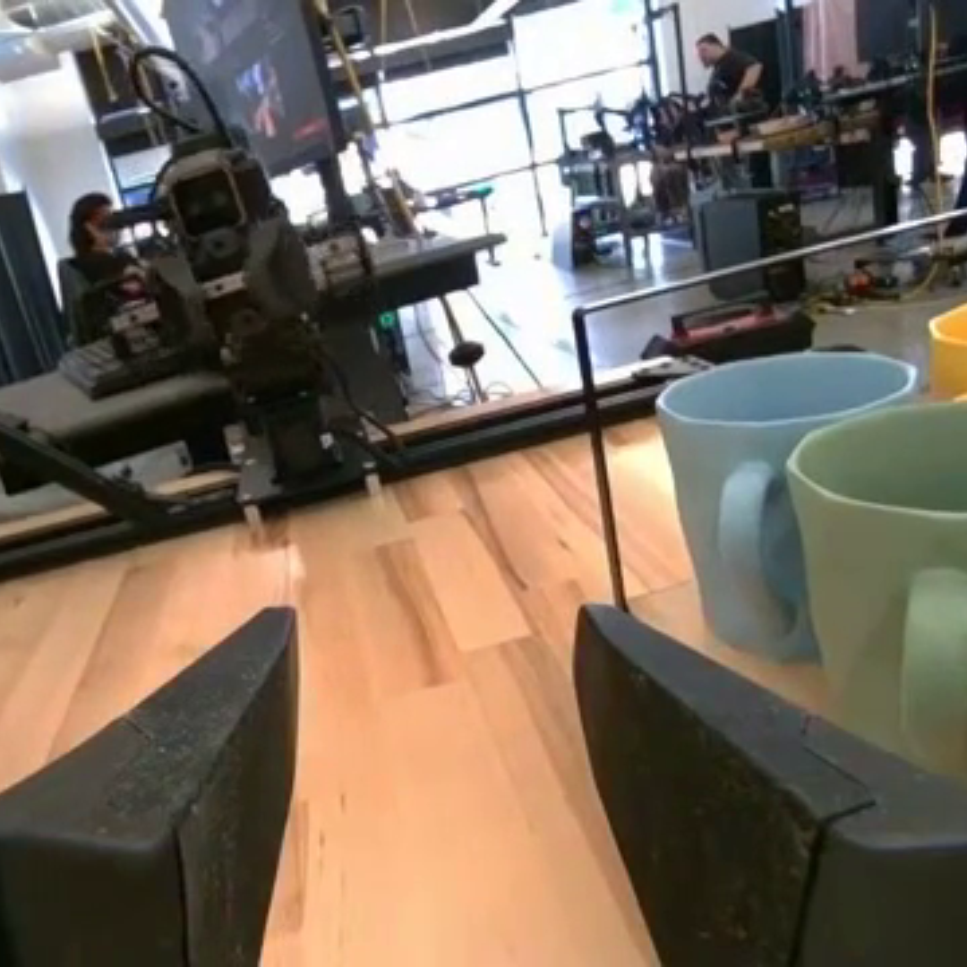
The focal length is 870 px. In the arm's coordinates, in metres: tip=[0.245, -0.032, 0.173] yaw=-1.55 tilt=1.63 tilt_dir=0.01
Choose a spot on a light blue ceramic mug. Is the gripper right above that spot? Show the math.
Light blue ceramic mug: at (737, 401)
Going straight down, the gripper lands: below the picture
Error right in the picture ≈ 0.132 m
Error up in the picture ≈ 0.251 m
Picture right, in the arm's axes = (cos(yaw), sin(yaw)) = (cos(-1.55), sin(-1.55)) = (0.021, -1.000)
Picture up, in the arm's axes = (-sin(yaw), cos(yaw)) = (1.000, 0.021)
Move = error right × picture right + error up × picture up = 0.132 × (0.021, -1.000) + 0.251 × (1.000, 0.021) = (0.254, -0.127) m
Target = tip + move = (0.245, -0.032) + (0.254, -0.127) = (0.499, -0.159) m
Distance to move = √(0.254² + (-0.127)²) = 0.284 m
Lined up (within 0.02 m)? 0.284 ≥ 0.02, so no
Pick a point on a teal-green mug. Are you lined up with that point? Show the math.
Teal-green mug: at (911, 471)
Going straight down, the gripper lands: below the picture
Error right in the picture ≈ 0.150 m
Error up in the picture ≈ 0.162 m
Picture right, in the arm's axes = (cos(yaw), sin(yaw)) = (cos(-1.55), sin(-1.55)) = (0.021, -1.000)
Picture up, in the arm's axes = (-sin(yaw), cos(yaw)) = (1.000, 0.021)
Move = error right × picture right + error up × picture up = 0.150 × (0.021, -1.000) + 0.162 × (1.000, 0.021) = (0.165, -0.147) m
Target = tip + move = (0.245, -0.032) + (0.165, -0.147) = (0.410, -0.179) m
Distance to move = √(0.165² + (-0.147)²) = 0.221 m
Lined up (within 0.02 m)? 0.221 ≥ 0.02, so no
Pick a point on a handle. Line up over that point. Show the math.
Handle: at (941, 632)
Going straight down, the gripper lands: below the picture
Error right in the picture ≈ 0.111 m
Error up in the picture ≈ 0.082 m
Picture right, in the arm's axes = (cos(yaw), sin(yaw)) = (cos(-1.55), sin(-1.55)) = (0.021, -1.000)
Picture up, in the arm's axes = (-sin(yaw), cos(yaw)) = (1.000, 0.021)
Move = error right × picture right + error up × picture up = 0.111 × (0.021, -1.000) + 0.082 × (1.000, 0.021) = (0.084, -0.109) m
Target = tip + move = (0.245, -0.032) + (0.084, -0.109) = (0.329, -0.141) m
Distance to move = √(0.084² + (-0.109)²) = 0.138 m
Lined up before the move (within 0.02 m)? 0.138 ≥ 0.02, so no
